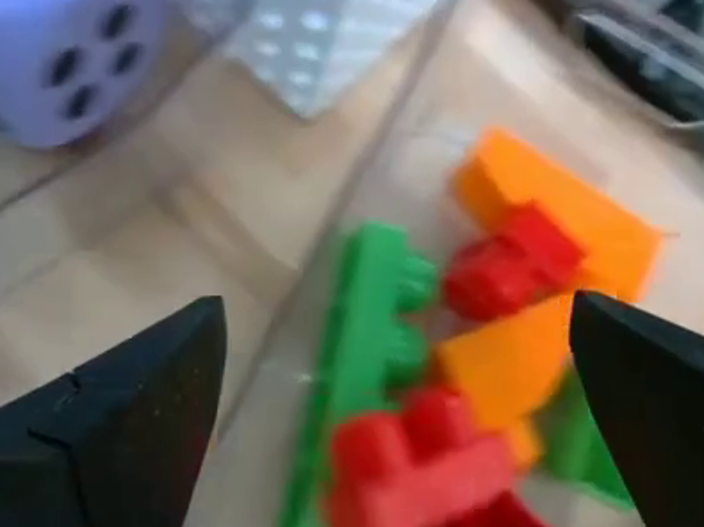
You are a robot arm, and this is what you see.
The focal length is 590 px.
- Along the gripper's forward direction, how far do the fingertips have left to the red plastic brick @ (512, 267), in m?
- About 0.113 m along the axis.
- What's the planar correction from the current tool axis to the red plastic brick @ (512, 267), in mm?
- Go 50 mm right and 39 mm down.
